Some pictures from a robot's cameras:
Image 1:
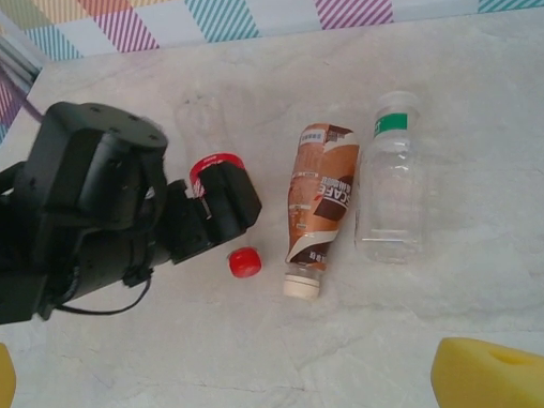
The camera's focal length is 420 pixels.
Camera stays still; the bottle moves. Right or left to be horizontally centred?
left
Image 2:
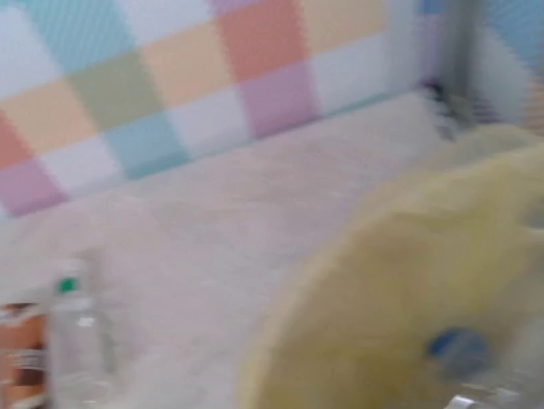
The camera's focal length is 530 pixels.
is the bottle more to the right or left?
left
